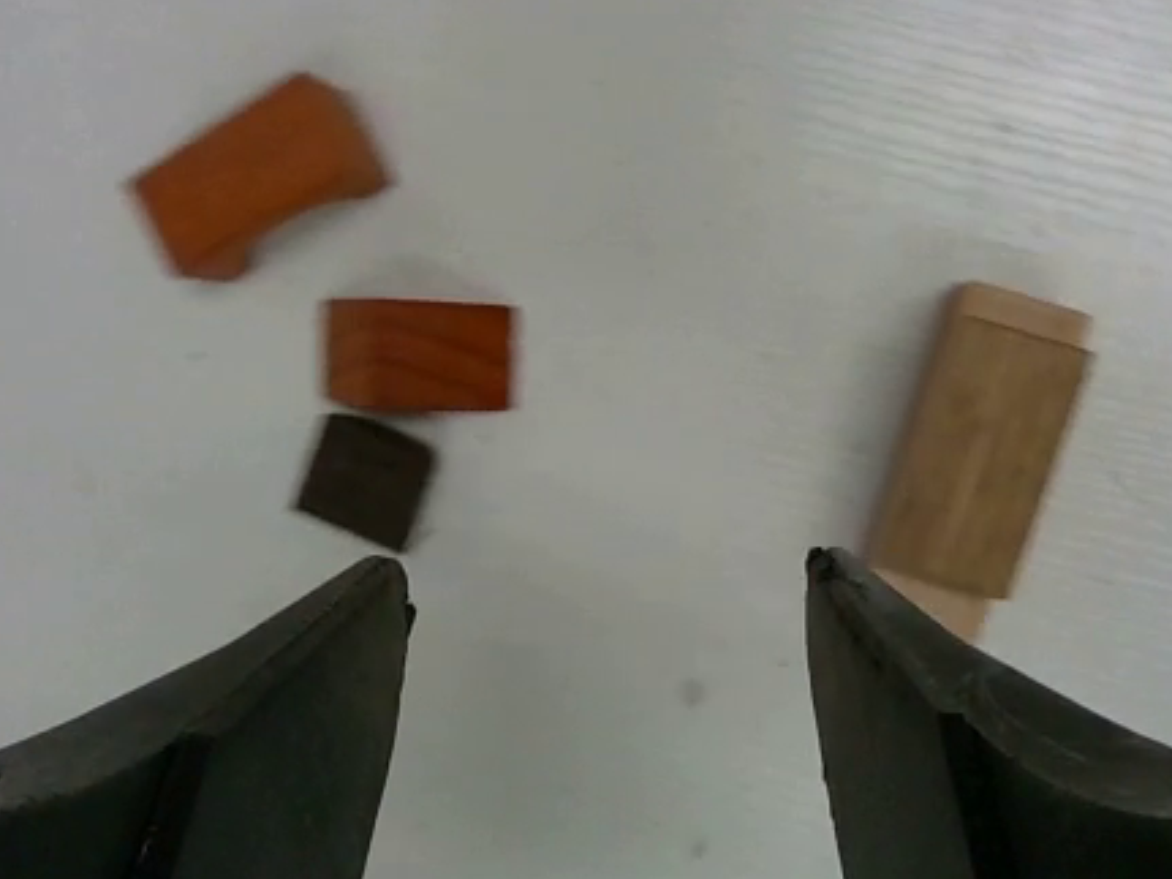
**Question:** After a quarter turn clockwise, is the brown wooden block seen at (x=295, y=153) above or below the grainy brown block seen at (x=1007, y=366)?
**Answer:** above

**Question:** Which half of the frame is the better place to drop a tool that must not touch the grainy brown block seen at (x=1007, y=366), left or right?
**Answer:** left

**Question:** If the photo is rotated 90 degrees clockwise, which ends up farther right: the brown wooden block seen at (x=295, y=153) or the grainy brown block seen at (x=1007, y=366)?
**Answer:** the brown wooden block

